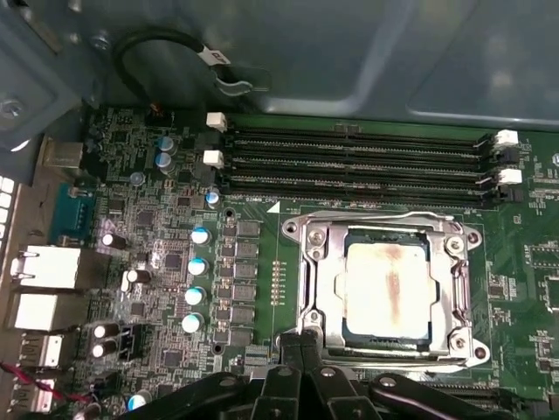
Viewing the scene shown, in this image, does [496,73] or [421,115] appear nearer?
[496,73]

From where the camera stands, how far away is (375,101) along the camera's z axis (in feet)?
0.580

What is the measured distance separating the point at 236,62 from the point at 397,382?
140 millimetres

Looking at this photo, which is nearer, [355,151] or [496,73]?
[496,73]

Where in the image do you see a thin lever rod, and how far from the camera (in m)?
(376,217), 0.175 m

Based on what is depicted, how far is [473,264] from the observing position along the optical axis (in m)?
0.176

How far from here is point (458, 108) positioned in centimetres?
17.9

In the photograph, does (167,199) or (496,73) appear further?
(167,199)

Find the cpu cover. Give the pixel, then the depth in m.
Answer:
(326, 282), 0.166 m

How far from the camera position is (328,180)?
0.182 meters

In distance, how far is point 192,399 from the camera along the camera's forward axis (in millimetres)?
93

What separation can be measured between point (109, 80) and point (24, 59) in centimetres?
5.2

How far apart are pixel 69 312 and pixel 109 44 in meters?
0.115

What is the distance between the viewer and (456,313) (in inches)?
6.51

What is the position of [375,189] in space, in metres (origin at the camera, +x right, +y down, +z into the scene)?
(0.051, -0.013, 0.181)

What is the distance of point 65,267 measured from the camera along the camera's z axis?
143 mm

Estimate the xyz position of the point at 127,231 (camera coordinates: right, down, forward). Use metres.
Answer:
(-0.076, 0.009, 0.175)

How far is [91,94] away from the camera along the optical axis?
14.5 centimetres

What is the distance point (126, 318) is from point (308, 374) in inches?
3.94
